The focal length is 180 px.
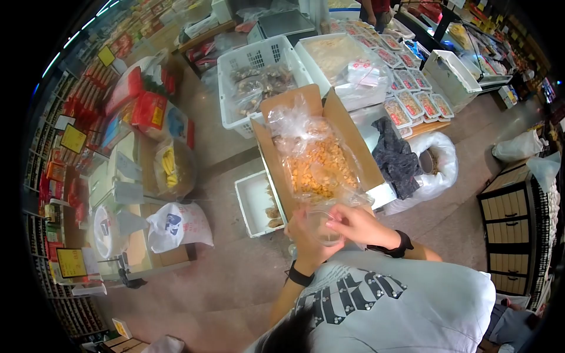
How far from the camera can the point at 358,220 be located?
1.038 ft

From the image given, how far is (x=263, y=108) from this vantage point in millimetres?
523

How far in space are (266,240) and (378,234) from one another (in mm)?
1199

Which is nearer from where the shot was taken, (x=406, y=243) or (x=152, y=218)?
(x=406, y=243)

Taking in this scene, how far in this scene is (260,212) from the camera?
4.363 ft

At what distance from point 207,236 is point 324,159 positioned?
1155 mm

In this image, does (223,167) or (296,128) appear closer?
(296,128)

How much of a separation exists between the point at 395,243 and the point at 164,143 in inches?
62.72

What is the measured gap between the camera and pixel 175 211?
3.506 ft

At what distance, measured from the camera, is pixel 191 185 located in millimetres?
1237

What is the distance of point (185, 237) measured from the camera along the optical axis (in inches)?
42.70

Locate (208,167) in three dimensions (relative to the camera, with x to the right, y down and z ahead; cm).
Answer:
(-80.9, -12.9, 149.3)

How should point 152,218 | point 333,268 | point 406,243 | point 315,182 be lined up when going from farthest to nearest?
point 152,218, point 315,182, point 333,268, point 406,243

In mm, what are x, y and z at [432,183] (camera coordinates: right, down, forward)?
(629, 7, 682)

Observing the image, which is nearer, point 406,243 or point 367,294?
point 367,294

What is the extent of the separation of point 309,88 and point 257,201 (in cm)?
102.4

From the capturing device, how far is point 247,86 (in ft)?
2.11

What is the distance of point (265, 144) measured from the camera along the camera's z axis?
1.650ft

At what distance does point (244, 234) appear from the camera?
1.40 meters

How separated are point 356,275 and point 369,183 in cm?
27.6

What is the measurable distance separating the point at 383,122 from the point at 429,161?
16.81 inches

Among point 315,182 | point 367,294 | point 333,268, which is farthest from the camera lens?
point 315,182

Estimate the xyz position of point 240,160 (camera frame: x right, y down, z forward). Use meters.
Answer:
(-0.531, -0.194, 1.587)
